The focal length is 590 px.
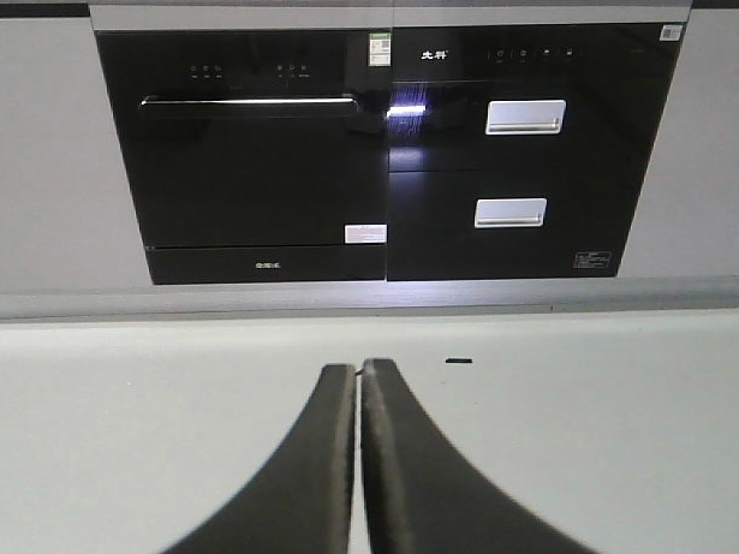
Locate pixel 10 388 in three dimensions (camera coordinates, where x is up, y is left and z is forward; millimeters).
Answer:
(-243, 783, 1304)

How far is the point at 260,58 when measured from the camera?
3.798 ft

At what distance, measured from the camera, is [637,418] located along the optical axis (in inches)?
49.58

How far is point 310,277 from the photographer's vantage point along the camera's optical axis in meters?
1.473

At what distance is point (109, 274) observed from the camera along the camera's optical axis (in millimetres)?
1434

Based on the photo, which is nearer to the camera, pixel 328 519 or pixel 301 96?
pixel 328 519

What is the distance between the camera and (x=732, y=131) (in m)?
1.290

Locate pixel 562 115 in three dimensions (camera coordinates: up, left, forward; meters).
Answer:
(0.339, -0.406, 1.258)

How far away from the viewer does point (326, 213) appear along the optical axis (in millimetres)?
1367

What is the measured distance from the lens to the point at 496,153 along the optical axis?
4.267ft

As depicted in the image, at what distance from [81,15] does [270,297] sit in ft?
2.435

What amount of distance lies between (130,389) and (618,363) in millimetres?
1095

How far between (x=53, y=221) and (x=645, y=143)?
1321mm

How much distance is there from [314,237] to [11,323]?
31.49 inches

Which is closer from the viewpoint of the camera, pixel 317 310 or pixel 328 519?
pixel 328 519

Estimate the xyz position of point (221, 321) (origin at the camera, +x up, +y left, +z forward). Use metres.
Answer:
(-0.113, 0.375, 1.513)

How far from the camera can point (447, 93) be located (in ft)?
3.995

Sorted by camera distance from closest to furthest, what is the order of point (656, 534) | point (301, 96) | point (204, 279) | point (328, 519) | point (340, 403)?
point (328, 519), point (340, 403), point (656, 534), point (301, 96), point (204, 279)

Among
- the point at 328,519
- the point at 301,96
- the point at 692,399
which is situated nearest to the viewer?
the point at 328,519

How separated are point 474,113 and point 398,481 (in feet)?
4.078

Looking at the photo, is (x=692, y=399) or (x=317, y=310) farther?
(x=317, y=310)

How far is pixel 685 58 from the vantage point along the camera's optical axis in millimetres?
1196

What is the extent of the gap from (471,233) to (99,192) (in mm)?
850
